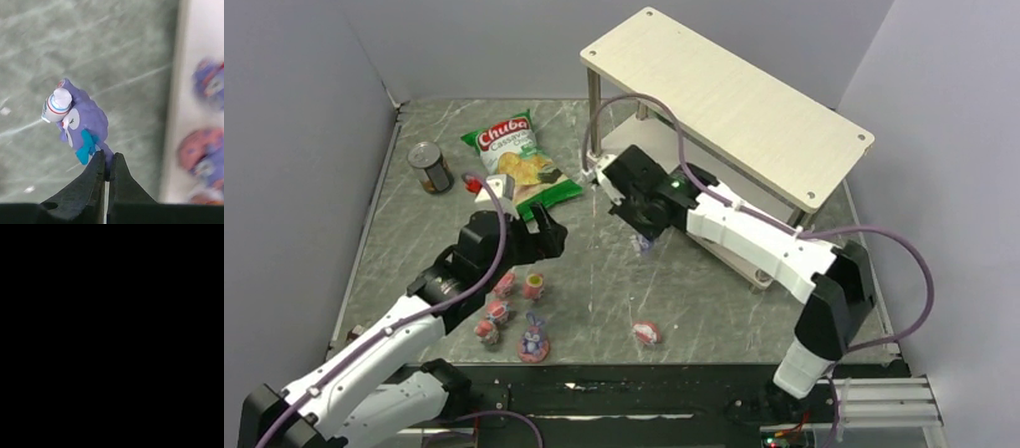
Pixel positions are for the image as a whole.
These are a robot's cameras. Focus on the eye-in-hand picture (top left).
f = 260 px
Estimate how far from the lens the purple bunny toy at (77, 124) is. 171 mm
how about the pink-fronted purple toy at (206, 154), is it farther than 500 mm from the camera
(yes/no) no
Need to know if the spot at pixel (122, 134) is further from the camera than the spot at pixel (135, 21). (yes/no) yes
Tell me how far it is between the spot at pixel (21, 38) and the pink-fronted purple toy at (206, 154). 217 mm
